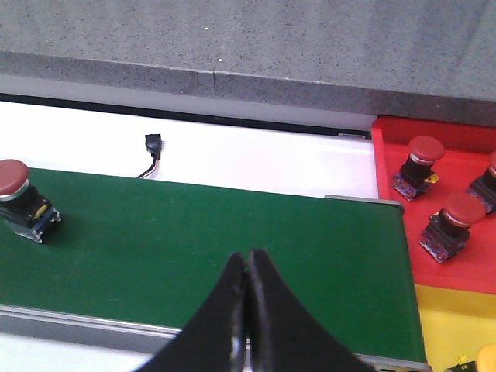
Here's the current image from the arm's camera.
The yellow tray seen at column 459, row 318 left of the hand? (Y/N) N
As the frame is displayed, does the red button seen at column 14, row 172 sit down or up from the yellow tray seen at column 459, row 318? up
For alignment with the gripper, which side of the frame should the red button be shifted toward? right
